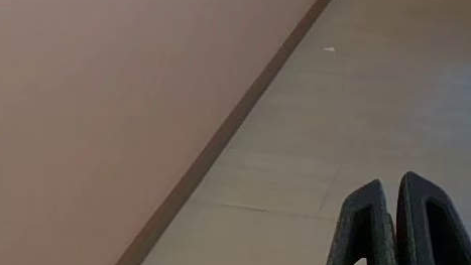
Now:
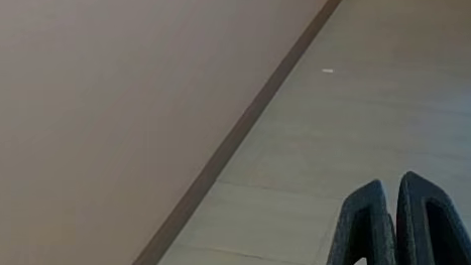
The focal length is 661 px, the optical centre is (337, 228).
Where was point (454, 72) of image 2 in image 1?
[447, 49]
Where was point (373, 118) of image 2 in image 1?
[372, 90]
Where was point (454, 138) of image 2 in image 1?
[447, 107]
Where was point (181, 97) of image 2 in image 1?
[195, 65]
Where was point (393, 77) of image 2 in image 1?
[391, 54]
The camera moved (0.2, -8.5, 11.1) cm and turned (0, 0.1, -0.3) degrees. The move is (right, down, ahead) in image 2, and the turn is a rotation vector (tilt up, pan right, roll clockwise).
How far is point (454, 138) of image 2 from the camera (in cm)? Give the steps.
Same point in image 1: (447, 107)
Lens distortion: small
With the camera's turn undone = (447, 107) rotated by (0, -0.1, 0.3) degrees = (446, 108)
Disparity in y = 108 - 138 = -30 px
Pixels from centre = 108 - 228 = -120 px
Depth = (focal length * move down - pixels from centre * move ahead) / disparity = (661 * (-8.5) - (-120) * 11.1) / (-30) = (-5618.5 - (-1332)) / (-30) = -4286.5 / (-30) = 142.9 cm
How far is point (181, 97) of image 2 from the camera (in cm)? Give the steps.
Same point in image 1: (195, 65)
Lens distortion: small
With the camera's turn undone = (195, 65) rotated by (0, -0.1, 0.3) degrees = (195, 64)
Disparity in y = 64 - 97 = -33 px
Pixels from centre = 64 - 228 = -164 px
Depth = (focal length * move down - pixels from centre * move ahead) / disparity = (661 * (-8.5) - (-164) * 11.1) / (-33) = (-5618.5 - (-1820.4)) / (-33) = -3798.1 / (-33) = 115.1 cm
